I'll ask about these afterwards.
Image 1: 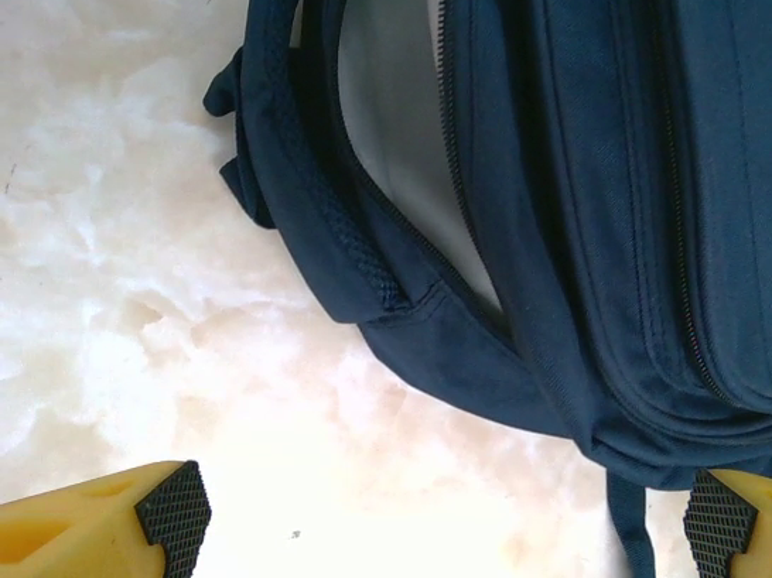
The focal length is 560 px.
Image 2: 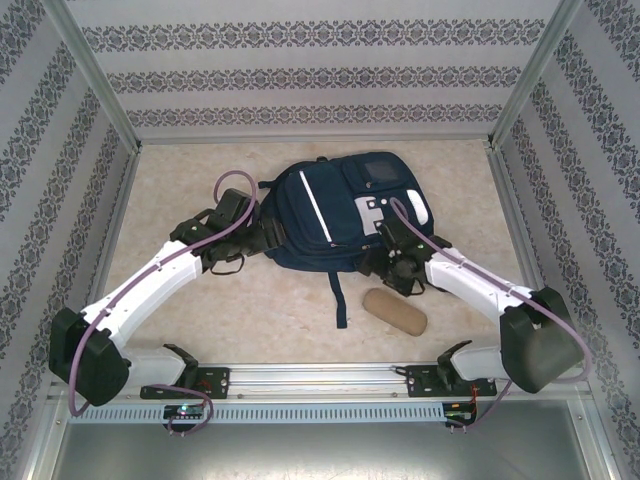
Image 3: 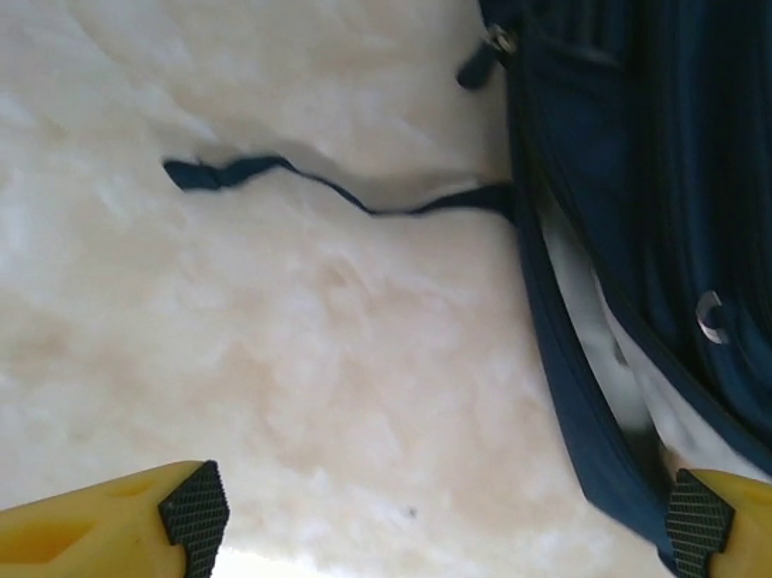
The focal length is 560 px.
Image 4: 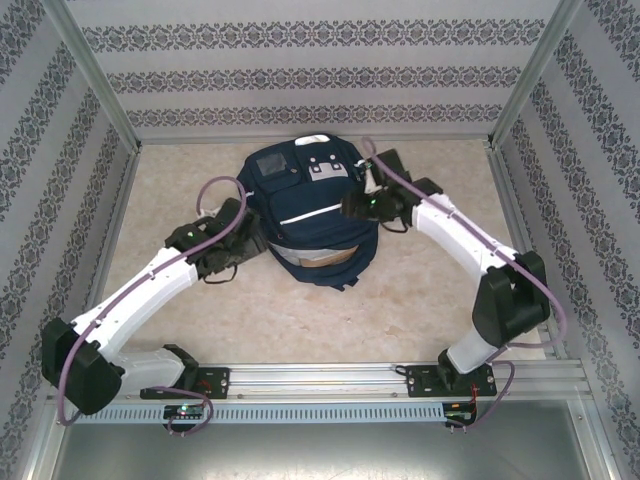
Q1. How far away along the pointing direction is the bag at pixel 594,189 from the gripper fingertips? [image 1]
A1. That'd be 98mm.

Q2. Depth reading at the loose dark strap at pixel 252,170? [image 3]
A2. Its depth is about 233mm.

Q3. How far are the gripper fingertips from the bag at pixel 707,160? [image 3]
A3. The gap is 135mm.

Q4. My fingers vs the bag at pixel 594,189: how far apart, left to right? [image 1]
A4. Roughly 45mm to the right.

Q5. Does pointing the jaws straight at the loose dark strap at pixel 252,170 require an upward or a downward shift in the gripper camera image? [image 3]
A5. Move up in the image.

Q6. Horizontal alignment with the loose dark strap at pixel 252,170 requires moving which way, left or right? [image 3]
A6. Left, that's it.

